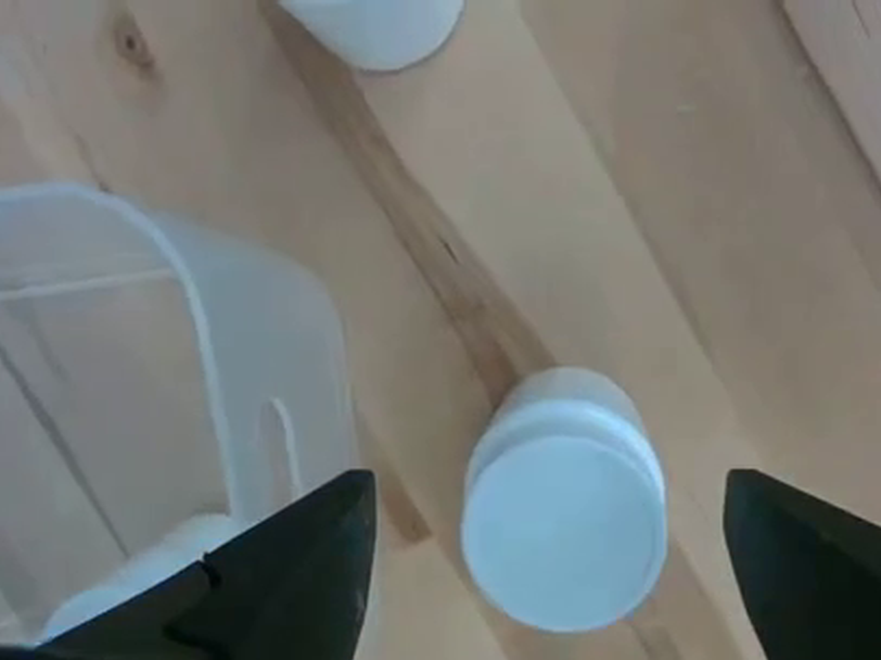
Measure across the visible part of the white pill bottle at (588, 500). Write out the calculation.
Physical size ≈ 3.7 cm
Edges: (465, 500), (667, 500)
Size in the image = 667 − 465 = 202 px
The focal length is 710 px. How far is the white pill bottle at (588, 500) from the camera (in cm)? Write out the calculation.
Distance = focal length × physical size ÷ size in the image = 710 × 3.7 ÷ 202 = 13.0 cm
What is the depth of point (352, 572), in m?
0.091
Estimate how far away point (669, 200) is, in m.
0.191
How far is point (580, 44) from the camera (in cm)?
18.5
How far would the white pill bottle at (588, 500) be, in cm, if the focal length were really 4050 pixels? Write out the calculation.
Distance = focal length × physical size ÷ size in the image = 4050 × 3.7 ÷ 202 = 74.2 cm
